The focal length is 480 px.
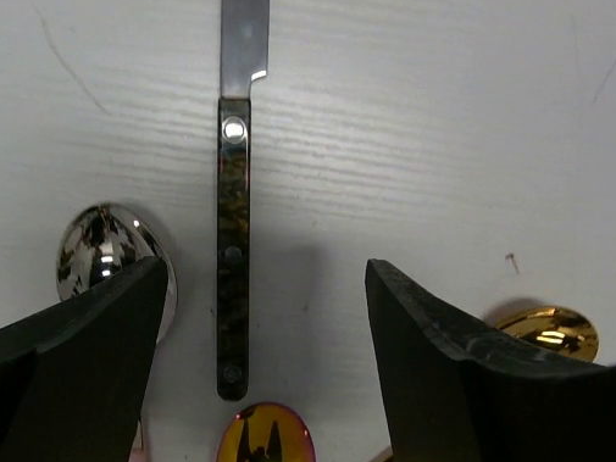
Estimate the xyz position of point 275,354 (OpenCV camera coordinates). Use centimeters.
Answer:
(-1.3, 4.9, 19.3)

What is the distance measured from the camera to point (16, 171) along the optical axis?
0.554ft

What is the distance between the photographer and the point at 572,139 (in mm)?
201

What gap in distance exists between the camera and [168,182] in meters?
0.18

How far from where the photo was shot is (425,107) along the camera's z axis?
0.621 feet

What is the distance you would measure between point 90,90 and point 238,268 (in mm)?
85

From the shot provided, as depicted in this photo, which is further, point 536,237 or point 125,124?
point 536,237

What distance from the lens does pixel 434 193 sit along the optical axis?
194 mm

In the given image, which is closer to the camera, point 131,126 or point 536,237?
point 131,126

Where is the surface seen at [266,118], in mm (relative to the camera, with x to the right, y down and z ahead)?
(-16, -43, 180)

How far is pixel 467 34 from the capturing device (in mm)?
188

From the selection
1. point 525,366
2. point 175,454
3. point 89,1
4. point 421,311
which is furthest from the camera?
point 175,454

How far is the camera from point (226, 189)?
176mm

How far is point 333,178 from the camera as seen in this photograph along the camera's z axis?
0.19 m

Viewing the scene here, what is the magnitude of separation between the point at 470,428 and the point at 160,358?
144mm

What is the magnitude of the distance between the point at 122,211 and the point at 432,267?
0.12m

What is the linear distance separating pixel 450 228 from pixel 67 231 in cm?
14.4

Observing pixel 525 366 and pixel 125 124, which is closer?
pixel 525 366

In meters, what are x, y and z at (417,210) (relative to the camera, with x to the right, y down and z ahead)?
(0.044, -0.008, 0.194)

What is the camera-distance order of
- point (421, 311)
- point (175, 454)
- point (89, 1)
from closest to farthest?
1. point (421, 311)
2. point (89, 1)
3. point (175, 454)

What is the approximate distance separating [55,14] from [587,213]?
8.81 inches

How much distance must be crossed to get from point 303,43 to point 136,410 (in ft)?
0.45

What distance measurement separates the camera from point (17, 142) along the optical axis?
0.550 ft
